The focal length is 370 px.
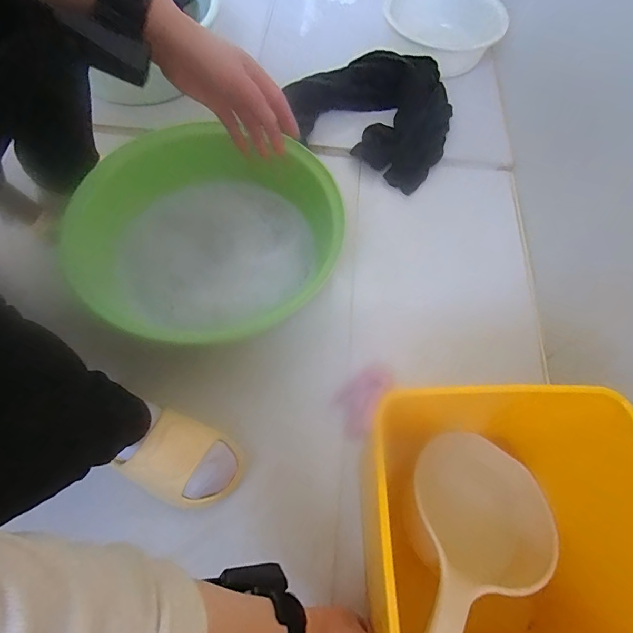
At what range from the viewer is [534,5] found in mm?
1059

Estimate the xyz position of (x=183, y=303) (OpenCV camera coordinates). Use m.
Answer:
(-0.207, -0.020, 0.583)

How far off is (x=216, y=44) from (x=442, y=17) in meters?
0.895

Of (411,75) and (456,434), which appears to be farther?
(411,75)

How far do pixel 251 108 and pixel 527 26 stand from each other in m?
1.201

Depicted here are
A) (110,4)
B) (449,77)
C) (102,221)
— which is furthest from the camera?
(449,77)

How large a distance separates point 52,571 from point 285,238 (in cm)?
52.1

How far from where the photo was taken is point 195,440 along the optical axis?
481 millimetres

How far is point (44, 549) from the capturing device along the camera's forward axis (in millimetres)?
192

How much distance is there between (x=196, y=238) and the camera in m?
0.624

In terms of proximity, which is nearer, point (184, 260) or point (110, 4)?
point (110, 4)

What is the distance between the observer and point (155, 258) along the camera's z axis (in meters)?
0.595

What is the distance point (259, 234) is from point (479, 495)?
0.496m

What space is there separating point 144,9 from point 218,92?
0.269 feet

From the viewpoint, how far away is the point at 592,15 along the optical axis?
973 millimetres

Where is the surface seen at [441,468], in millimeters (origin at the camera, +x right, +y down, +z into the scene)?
(156, 191, 469)

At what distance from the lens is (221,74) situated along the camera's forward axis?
1.147 feet

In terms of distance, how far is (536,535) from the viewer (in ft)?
1.335

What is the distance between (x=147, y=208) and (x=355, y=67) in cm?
51.7

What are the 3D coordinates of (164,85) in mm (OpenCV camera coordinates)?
(-311, -472, 765)

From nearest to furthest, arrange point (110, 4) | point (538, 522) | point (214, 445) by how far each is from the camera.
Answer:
1. point (110, 4)
2. point (538, 522)
3. point (214, 445)

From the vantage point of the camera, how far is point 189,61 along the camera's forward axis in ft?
1.109

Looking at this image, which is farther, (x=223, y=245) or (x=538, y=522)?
(x=223, y=245)
